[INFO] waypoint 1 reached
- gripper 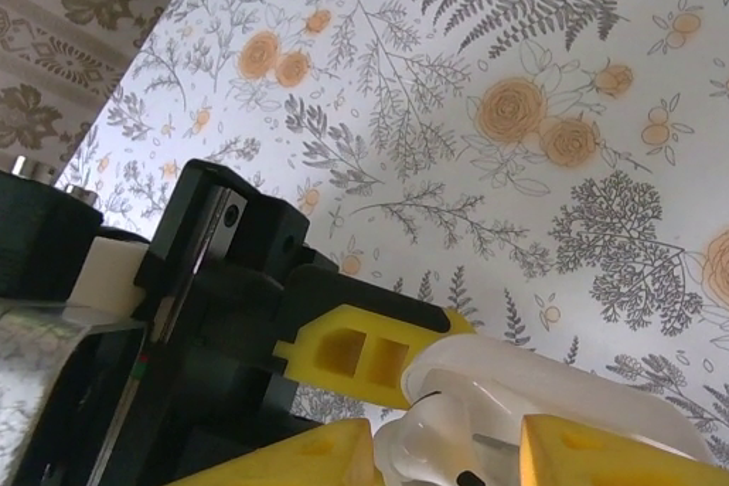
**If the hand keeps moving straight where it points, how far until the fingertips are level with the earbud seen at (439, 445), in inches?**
Estimated 0.3 inches.

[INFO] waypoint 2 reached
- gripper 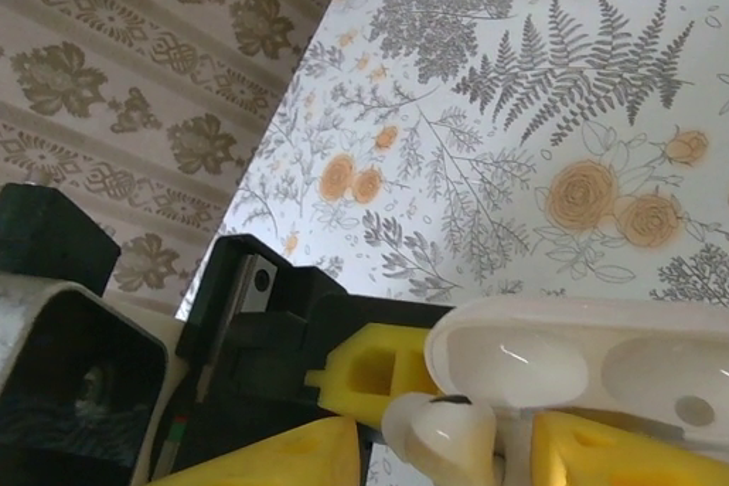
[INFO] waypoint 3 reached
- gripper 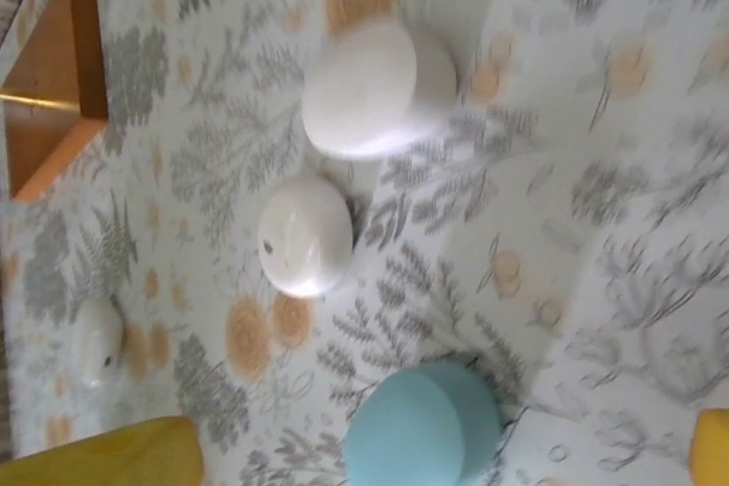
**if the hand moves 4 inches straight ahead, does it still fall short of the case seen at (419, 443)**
no

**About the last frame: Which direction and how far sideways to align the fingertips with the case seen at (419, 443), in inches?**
Should be 0.3 inches left.

